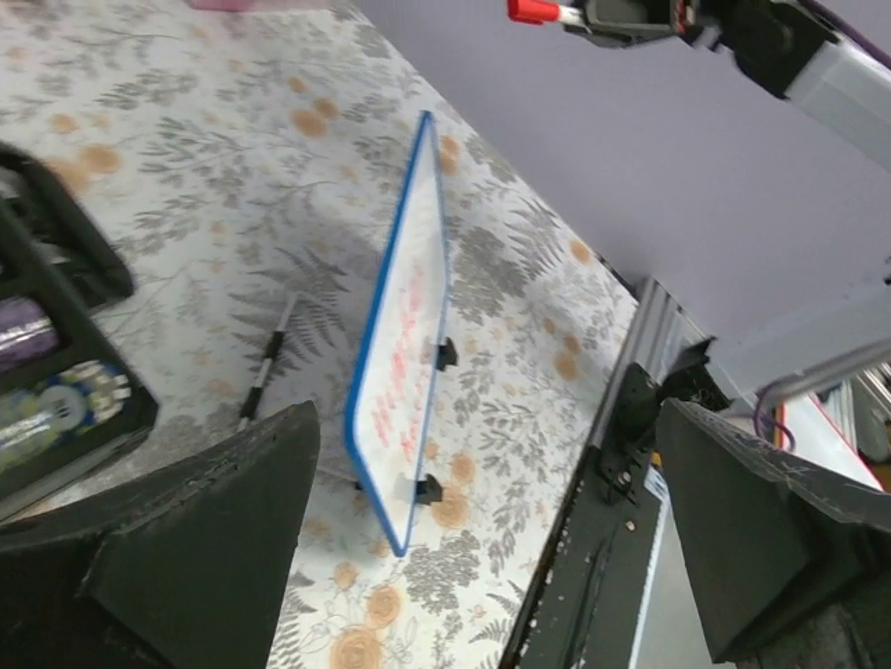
The arm's lateral step to align the jaws with the board at (390,396) is 2.6 inches to the left.
The remaining forward travel before the fingers are even with the board at (390,396) is 5.4 inches.
